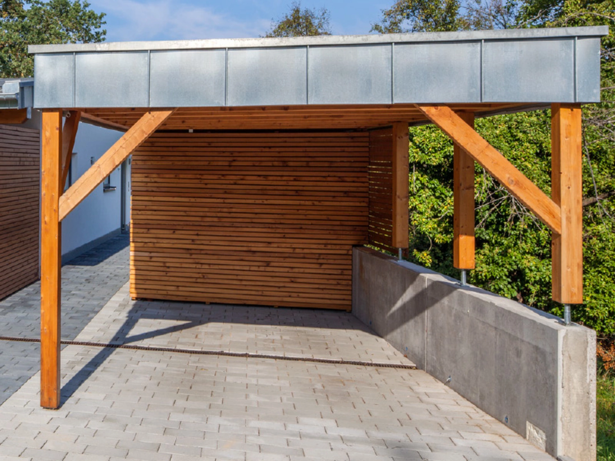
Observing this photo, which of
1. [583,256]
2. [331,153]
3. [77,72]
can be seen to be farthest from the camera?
[583,256]

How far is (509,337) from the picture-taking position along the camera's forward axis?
5223 millimetres

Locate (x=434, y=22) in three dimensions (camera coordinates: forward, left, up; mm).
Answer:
(21766, -4711, 7725)

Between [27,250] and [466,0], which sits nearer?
[27,250]

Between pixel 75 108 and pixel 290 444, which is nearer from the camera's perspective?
pixel 290 444

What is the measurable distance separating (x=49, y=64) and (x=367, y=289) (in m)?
5.56

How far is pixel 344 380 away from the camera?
6.59 meters

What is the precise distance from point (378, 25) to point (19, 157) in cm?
1722

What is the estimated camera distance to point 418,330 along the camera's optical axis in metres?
7.24

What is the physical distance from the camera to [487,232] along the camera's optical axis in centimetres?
1356

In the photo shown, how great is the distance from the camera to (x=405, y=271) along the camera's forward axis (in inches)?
301

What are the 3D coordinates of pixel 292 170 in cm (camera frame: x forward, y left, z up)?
(1007, 26, 103)

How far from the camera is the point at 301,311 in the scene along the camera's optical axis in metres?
10.0

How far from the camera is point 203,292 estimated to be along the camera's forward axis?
10.3 metres

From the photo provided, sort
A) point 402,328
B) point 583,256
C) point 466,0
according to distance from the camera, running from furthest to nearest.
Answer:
1. point 466,0
2. point 583,256
3. point 402,328

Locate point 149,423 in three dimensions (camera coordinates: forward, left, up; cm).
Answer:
(512, 139, -169)

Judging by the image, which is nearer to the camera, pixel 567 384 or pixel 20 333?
pixel 567 384

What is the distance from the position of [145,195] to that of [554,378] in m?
7.69

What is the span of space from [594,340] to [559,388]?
46 centimetres

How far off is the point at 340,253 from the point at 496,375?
480 cm

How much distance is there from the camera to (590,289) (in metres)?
13.3

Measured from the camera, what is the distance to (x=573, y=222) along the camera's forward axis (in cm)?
484

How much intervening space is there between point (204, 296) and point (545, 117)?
29.7ft
